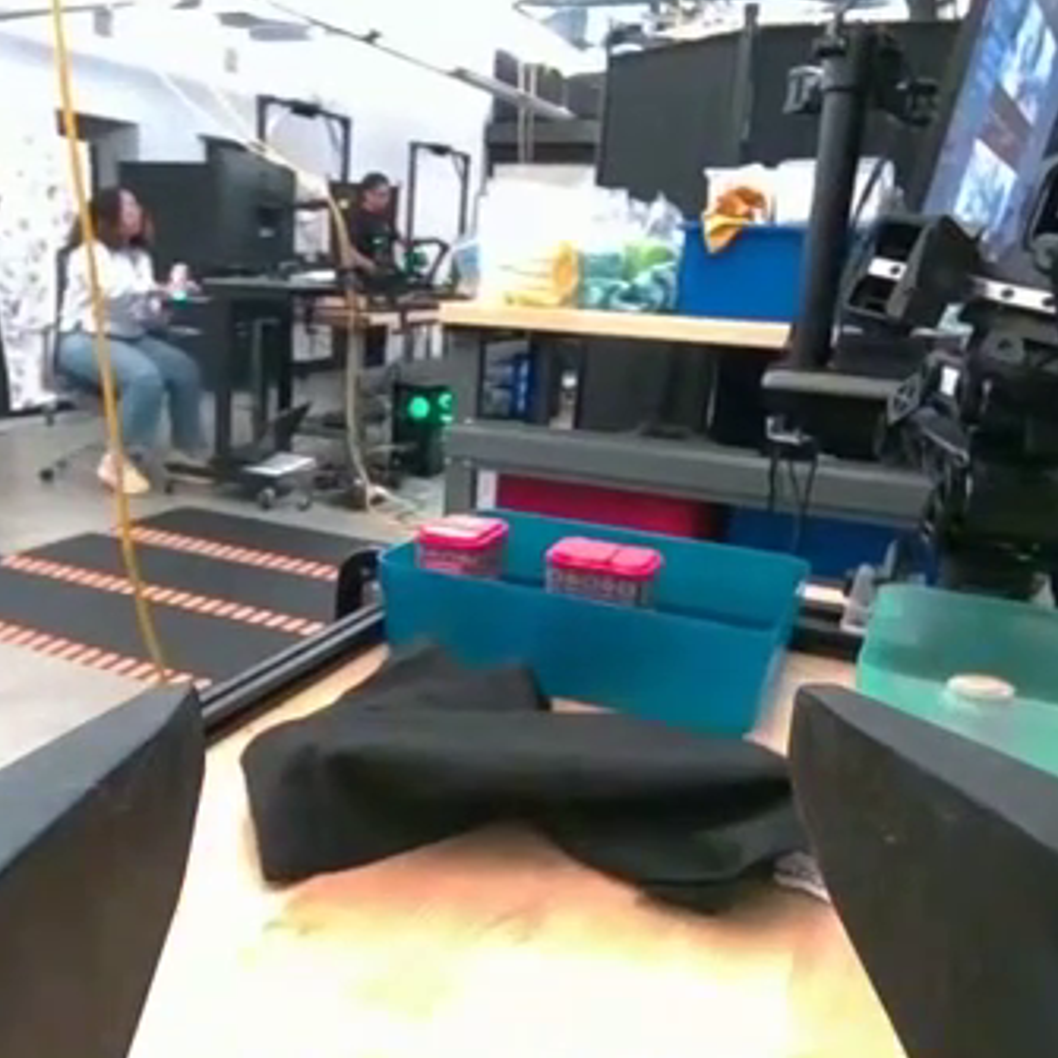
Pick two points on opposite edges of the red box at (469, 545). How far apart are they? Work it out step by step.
Physical size ≈ 5.5 cm
Edge pixels: (417, 539), (499, 549)
Apparent size = sqrt((499 - 417)^2 + (549 - 539)^2) = 83 px
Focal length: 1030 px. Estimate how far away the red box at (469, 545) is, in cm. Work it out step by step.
Distance from the camera = focal length * physical size / apparent size = 1030 * 5.5 / 83 = 68.3 cm
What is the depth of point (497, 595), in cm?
62.9
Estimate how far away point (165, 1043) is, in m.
0.342
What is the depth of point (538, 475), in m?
2.507
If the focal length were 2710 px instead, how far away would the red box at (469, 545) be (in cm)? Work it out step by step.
Distance from the camera = focal length * physical size / apparent size = 2710 * 5.5 / 83 = 179.6 cm
